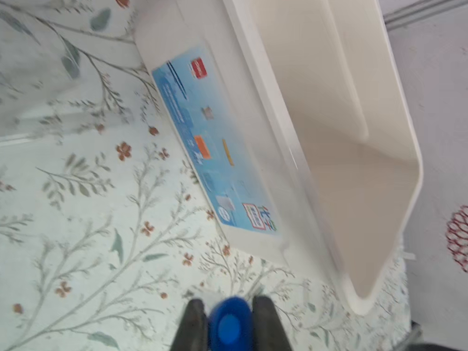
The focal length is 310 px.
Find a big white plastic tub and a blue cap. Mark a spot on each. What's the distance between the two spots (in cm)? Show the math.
Big white plastic tub: at (301, 187), depth ≈ 23.3 cm
Blue cap: at (229, 317), depth ≈ 8.5 cm
Gap in the image plane ≈ 5.2 cm
Depth gap = 23.3 − 8.5 = 14.8 cm
Total distance = √(gap in the image plane² + depth gap²) = √(5.2² + 14.8²) = 15.7 cm
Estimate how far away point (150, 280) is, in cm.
32.4
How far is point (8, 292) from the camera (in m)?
0.246
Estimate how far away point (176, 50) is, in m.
0.283
